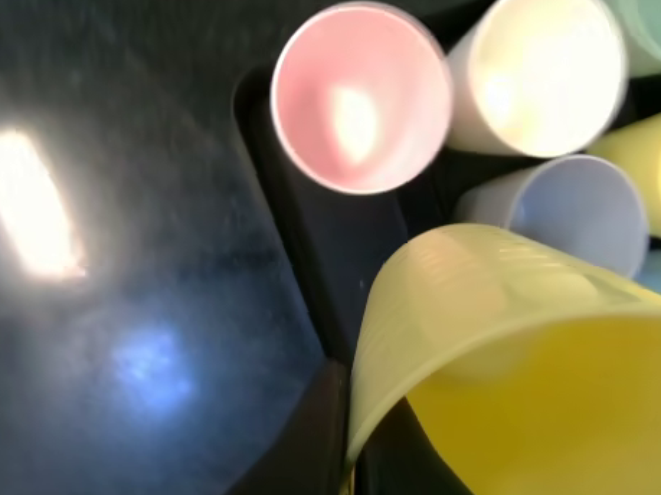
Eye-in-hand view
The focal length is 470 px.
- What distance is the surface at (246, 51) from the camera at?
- Approx. 0.268 m.
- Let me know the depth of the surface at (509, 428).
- Approx. 0.123 m.
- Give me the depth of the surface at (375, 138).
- Approx. 0.227 m.
